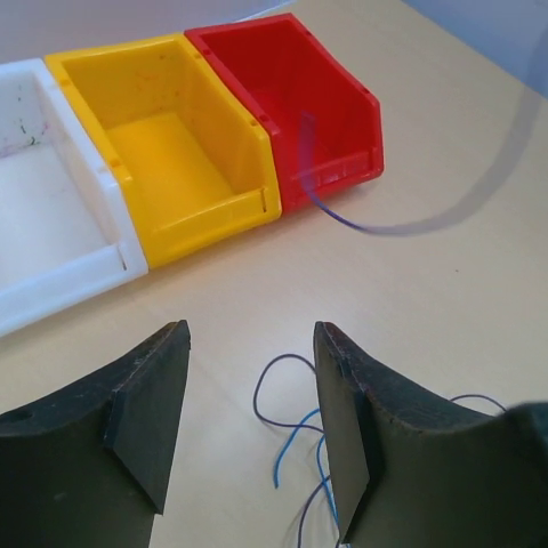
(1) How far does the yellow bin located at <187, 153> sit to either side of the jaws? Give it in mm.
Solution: It's 69 mm left.
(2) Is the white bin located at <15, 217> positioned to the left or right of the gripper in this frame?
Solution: My answer: left.
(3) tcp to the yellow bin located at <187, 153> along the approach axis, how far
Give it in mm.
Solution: That'd be 276 mm.
